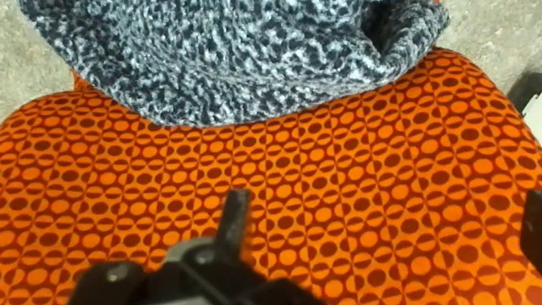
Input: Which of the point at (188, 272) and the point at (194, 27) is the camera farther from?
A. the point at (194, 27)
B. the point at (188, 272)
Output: A.
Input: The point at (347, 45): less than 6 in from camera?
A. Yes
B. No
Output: B.
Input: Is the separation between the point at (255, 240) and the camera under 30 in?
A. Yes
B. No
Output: A.
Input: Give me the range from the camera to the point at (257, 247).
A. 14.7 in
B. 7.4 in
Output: A.
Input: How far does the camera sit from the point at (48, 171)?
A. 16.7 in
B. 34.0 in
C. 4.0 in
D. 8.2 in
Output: A.
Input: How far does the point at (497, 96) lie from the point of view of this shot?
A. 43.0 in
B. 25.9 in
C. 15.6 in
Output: C.
